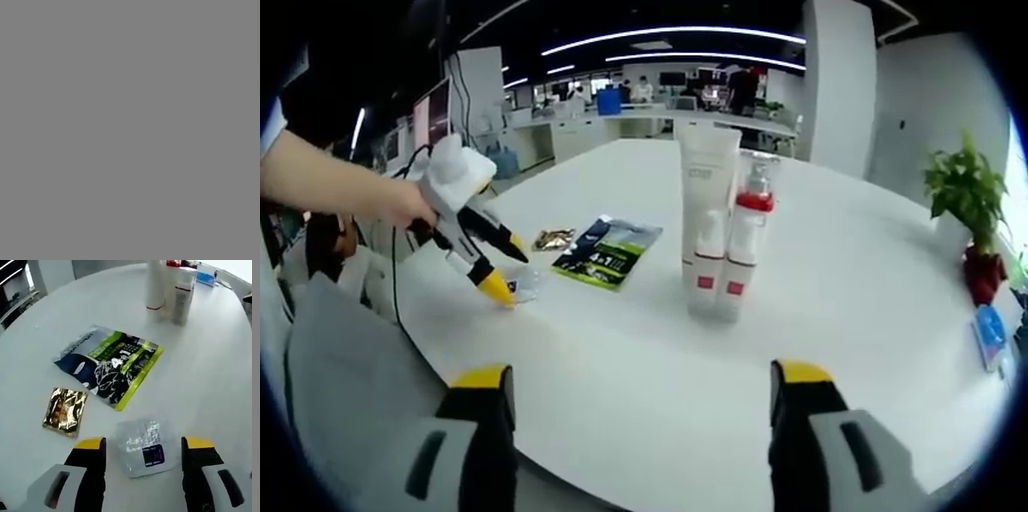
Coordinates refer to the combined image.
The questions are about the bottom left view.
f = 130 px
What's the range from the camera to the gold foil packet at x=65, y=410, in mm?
153 mm
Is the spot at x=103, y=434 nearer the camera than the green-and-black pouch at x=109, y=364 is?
Yes
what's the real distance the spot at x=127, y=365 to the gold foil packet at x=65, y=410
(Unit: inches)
4.2 in
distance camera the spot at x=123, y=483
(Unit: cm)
10.5 cm
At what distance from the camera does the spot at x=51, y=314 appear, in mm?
325 mm
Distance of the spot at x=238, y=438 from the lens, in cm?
10.4 cm
